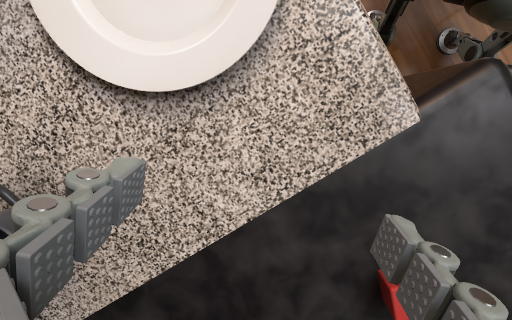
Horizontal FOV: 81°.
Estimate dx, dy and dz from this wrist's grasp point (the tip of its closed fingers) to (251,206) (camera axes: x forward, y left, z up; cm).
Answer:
(19.6, 0.8, -3.0)

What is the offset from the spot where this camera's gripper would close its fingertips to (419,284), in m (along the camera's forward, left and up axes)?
(-0.036, -0.058, -0.023)

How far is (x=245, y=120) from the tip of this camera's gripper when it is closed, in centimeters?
19.2

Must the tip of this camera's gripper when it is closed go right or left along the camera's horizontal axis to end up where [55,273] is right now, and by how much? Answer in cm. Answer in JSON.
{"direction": "left", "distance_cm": 6.1}

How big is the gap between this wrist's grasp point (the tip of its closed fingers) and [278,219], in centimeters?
20.4

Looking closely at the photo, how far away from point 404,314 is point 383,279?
0.122 feet

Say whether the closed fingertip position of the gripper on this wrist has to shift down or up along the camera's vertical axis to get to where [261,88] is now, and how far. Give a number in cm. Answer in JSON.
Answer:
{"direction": "up", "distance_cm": 9.9}

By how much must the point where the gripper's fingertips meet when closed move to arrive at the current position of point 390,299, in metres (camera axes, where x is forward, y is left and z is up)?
(0.168, -0.138, -0.123)

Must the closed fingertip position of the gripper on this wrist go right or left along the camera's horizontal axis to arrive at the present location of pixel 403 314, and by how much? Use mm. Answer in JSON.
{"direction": "right", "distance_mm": 150}

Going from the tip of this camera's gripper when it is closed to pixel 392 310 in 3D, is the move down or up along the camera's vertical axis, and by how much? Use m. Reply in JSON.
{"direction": "down", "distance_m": 0.136}

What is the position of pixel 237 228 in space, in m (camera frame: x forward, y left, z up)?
(0.350, 0.021, -0.079)

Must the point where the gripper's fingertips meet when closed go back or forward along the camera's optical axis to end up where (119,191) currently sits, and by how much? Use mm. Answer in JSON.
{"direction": "back", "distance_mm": 27}

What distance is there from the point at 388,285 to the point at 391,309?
0.028 metres

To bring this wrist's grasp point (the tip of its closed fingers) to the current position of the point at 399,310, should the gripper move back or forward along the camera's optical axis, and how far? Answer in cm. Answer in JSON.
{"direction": "forward", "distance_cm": 16.6}

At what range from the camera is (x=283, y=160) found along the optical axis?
13.12 inches

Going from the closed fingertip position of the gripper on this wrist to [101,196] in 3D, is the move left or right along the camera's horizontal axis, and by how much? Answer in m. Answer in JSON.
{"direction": "left", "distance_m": 0.057}

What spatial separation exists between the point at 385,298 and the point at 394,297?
0.029 meters

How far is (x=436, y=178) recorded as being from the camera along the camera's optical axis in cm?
32.8

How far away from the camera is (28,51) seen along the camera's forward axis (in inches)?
12.87

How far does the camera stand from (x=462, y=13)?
1069 mm
